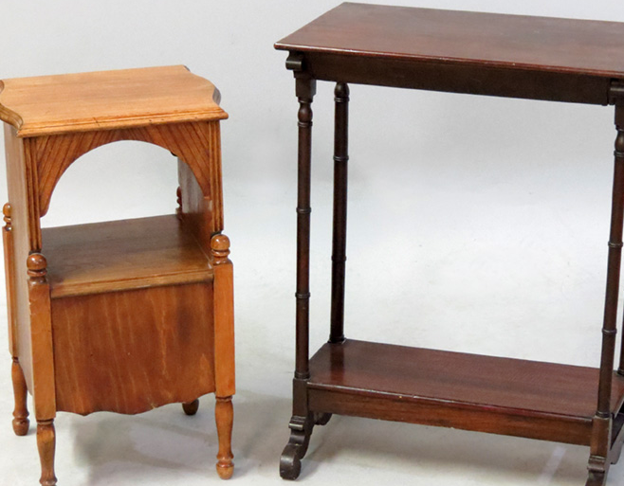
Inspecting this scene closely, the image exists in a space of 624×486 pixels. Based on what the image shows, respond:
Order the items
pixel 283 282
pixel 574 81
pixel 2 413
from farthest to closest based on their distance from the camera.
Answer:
pixel 283 282 > pixel 2 413 > pixel 574 81

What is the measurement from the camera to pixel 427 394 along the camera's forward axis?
376cm

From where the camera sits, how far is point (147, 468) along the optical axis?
12.7ft

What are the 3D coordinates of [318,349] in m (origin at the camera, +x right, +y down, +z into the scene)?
(0.02, 0.36, 4.54)

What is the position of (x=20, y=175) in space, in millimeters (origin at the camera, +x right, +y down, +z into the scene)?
(-750, -173, 3506)

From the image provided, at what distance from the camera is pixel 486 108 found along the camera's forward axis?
544 cm

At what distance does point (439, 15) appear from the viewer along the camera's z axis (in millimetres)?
3808

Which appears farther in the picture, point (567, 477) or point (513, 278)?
point (513, 278)

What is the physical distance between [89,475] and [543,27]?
1762mm

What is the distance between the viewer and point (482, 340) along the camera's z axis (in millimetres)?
4639

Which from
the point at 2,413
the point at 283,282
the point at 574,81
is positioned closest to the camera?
the point at 574,81

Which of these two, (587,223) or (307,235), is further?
(587,223)

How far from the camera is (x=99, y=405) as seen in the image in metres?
3.64

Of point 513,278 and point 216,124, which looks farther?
point 513,278

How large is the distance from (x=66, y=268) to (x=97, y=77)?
22.0 inches

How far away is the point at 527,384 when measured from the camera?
3.83 metres

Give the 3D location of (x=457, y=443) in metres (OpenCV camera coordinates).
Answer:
(0.43, 0.59, 4.01)

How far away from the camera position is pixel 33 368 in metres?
3.53

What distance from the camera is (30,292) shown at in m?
3.46

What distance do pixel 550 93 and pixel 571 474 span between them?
1153 millimetres

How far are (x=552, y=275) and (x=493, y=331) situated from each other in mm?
497

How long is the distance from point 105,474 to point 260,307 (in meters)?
1.19

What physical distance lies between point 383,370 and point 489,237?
4.99 ft
